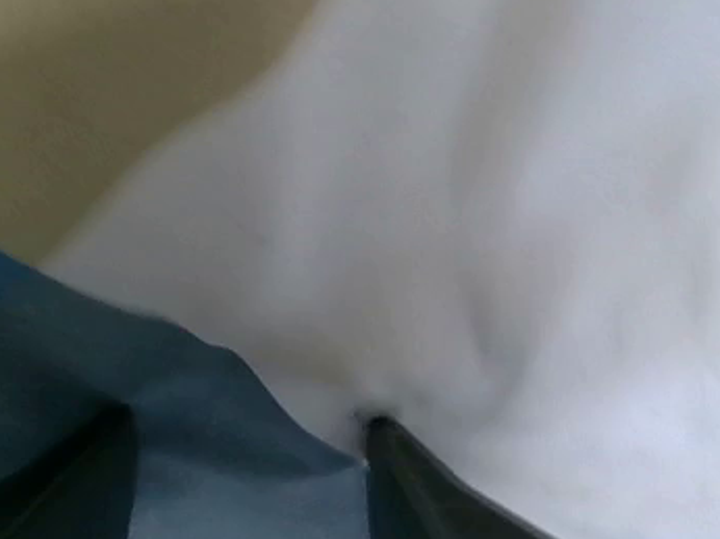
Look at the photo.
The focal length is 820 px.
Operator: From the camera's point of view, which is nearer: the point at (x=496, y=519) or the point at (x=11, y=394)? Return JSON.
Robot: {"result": "point at (x=496, y=519)"}
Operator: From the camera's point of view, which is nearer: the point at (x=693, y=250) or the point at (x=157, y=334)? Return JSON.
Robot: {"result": "point at (x=157, y=334)"}
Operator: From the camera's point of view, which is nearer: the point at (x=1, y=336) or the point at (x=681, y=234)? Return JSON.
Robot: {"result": "point at (x=1, y=336)"}
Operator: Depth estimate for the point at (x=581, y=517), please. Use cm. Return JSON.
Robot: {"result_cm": 16.7}
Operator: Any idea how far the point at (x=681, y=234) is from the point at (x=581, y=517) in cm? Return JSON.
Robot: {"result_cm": 5.9}
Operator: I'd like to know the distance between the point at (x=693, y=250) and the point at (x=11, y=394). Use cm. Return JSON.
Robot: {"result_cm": 12.2}
